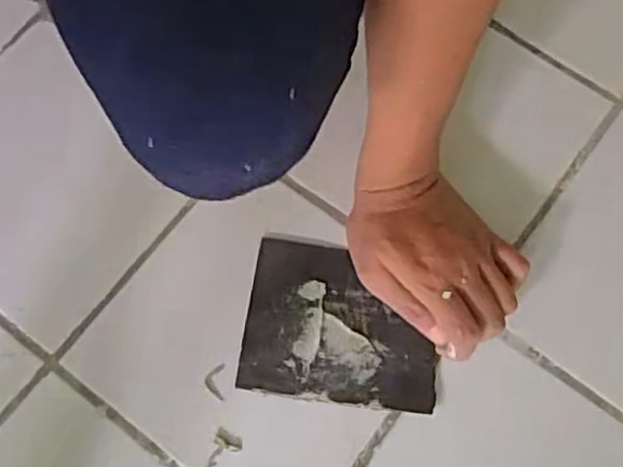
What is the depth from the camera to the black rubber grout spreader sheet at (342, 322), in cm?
51.4
